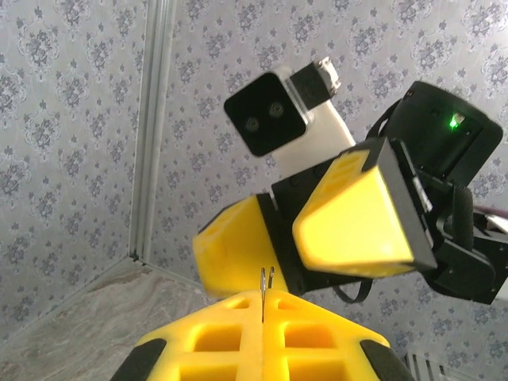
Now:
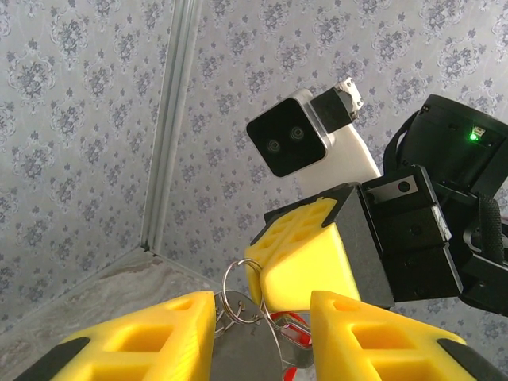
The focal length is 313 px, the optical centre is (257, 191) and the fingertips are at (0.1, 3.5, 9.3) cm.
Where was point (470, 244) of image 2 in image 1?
[442, 230]
